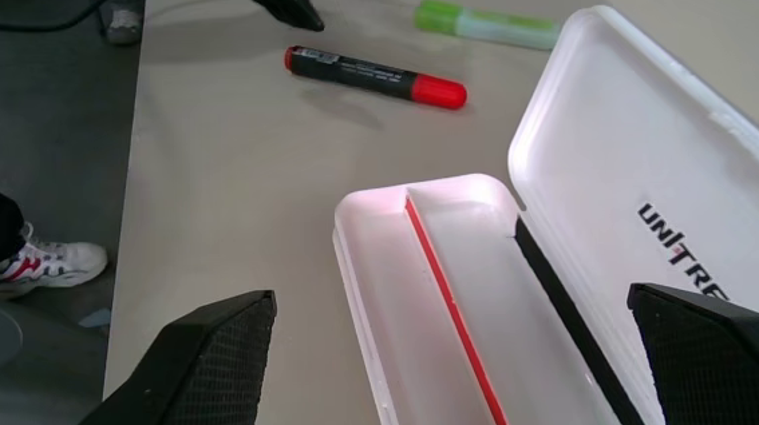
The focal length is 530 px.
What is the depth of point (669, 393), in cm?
8.8
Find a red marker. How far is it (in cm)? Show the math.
Location: (305, 62)
Edges: (286, 57), (466, 98)
Apparent size = sqrt((466 - 286)**2 + (98 - 57)**2) = 185 px
True size ~ 12.6 cm
Distance = focal length * true size / apparent size = 530 * 12.6 / 185 = 36.1 cm
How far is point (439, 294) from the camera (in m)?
0.25
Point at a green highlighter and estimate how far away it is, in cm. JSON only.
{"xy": [439, 16], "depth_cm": 42.4}
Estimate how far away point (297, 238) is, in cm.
26.9
